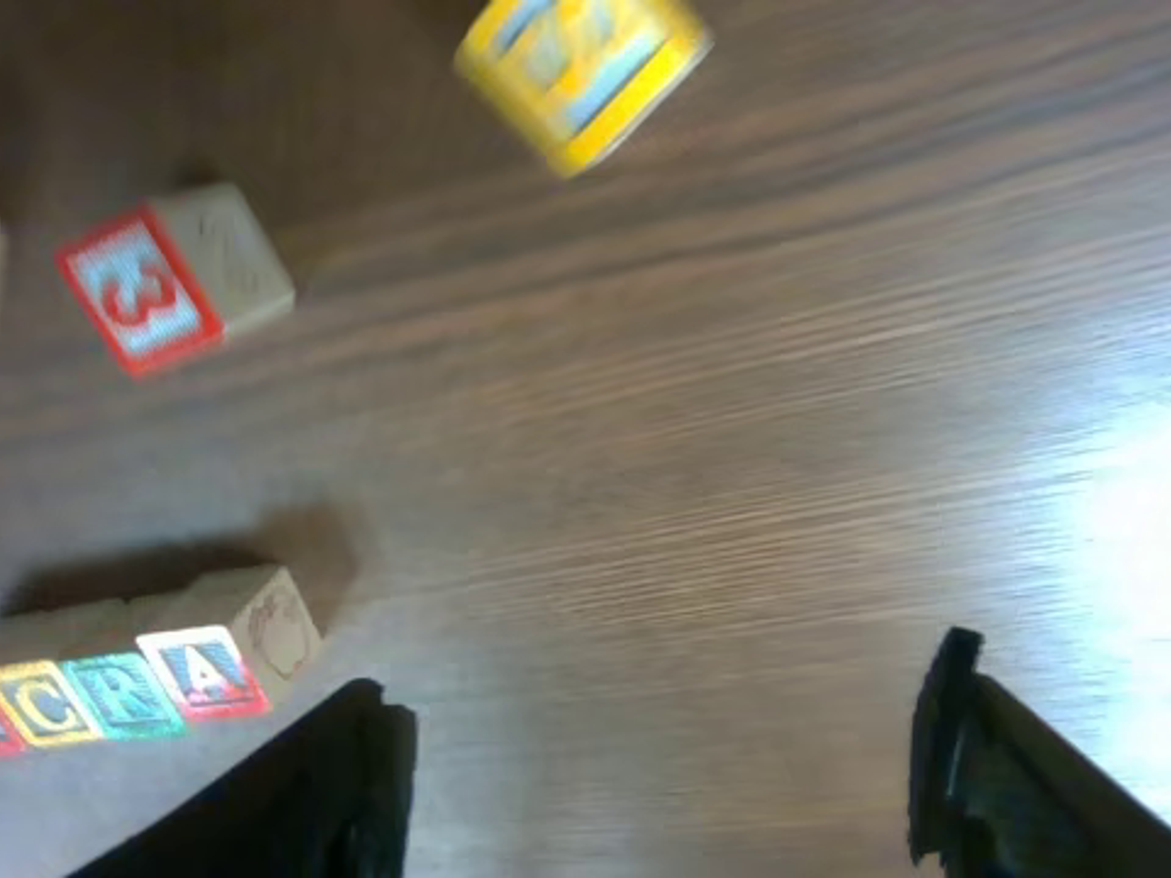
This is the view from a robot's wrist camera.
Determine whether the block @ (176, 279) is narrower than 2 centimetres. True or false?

false

